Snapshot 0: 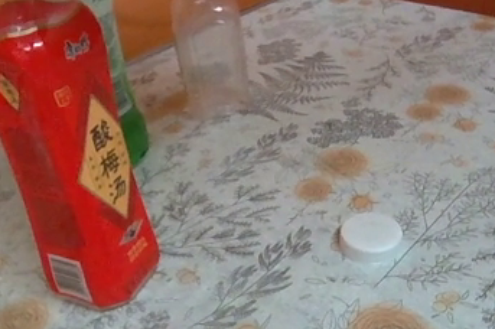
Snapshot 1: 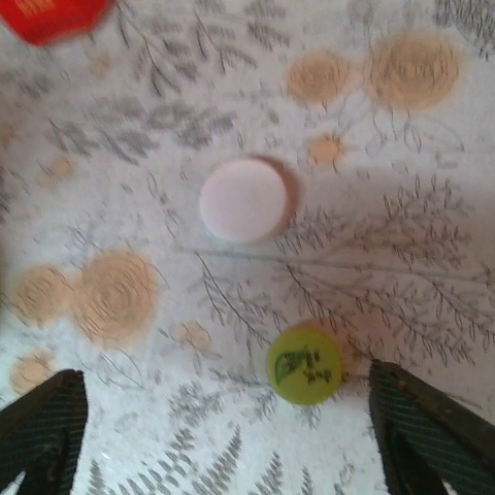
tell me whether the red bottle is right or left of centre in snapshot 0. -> Left.
